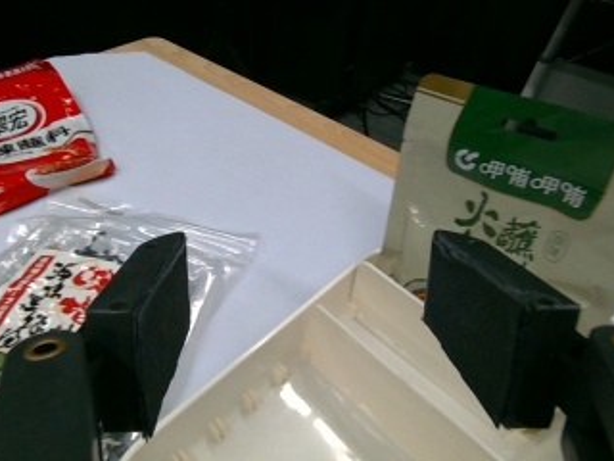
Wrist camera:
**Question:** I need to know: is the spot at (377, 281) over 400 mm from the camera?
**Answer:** No.

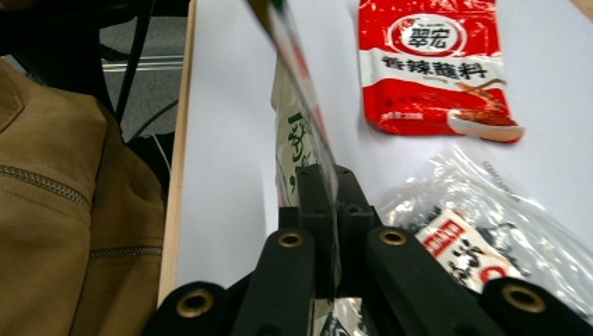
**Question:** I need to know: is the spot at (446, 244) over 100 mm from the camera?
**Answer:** Yes.

